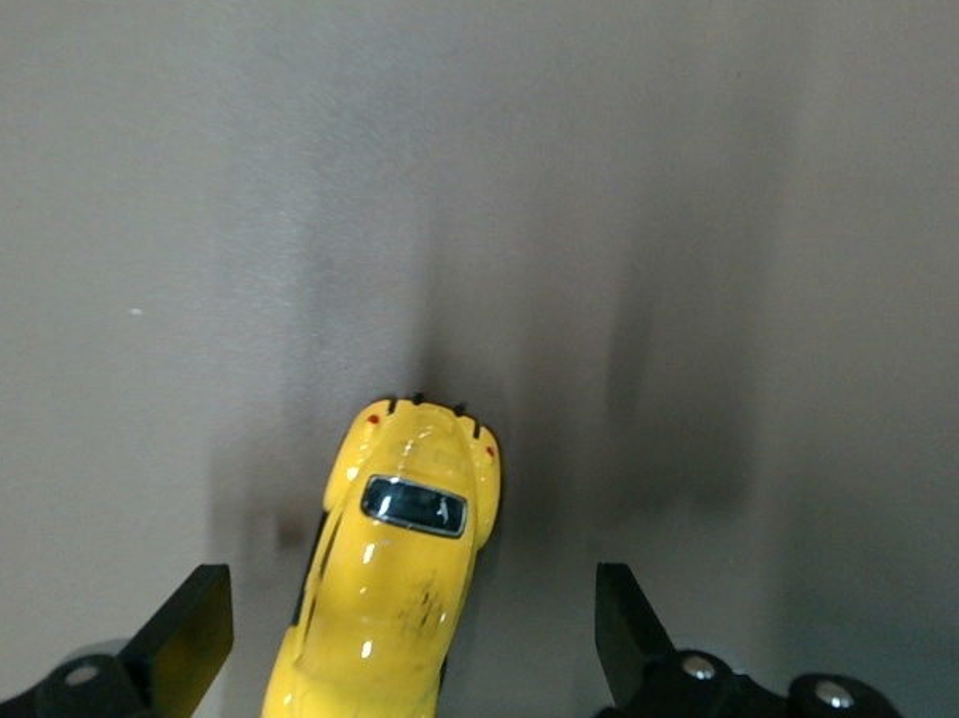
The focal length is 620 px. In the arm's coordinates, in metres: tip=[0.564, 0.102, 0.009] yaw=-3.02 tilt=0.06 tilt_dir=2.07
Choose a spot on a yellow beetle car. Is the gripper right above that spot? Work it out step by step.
Yellow beetle car: at (392, 583)
Spot straight below the gripper: (415, 576)
Offset right in the picture: about -0.005 m
Offset up in the picture: about 0.012 m
Picture right, in the arm's axes = (cos(yaw), sin(yaw)) = (cos(-3.02), sin(-3.02)) = (-0.993, -0.121)
Picture up, in the arm's axes = (-sin(yaw), cos(yaw)) = (0.121, -0.993)
Move = offset right * picture right + offset up * picture up = -0.005 * (-0.993, -0.121) + 0.012 * (0.121, -0.993) = (0.006, -0.011) m
New position = tip + move = (0.564, 0.102) + (0.006, -0.011) = (0.570, 0.091) m
Distance to move = sqrt(0.006^2 + (-0.011)^2) = 0.013 m
Lined up (within 0.02 m)? 0.013 < 0.02, so yes
